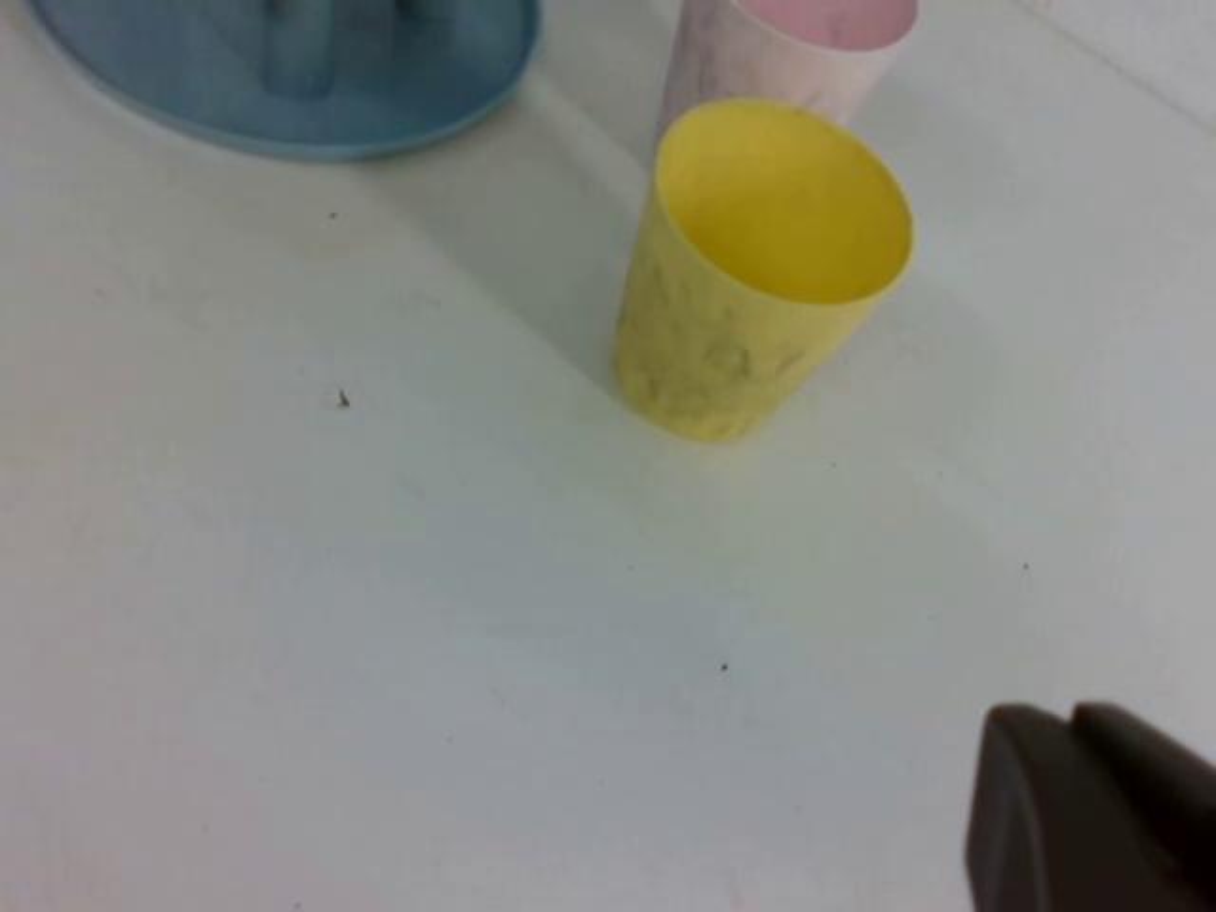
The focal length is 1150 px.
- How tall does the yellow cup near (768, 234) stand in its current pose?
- 85 mm
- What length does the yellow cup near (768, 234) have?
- 102 mm
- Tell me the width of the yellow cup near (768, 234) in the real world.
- 69 mm
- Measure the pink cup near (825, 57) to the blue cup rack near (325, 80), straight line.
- 172 mm
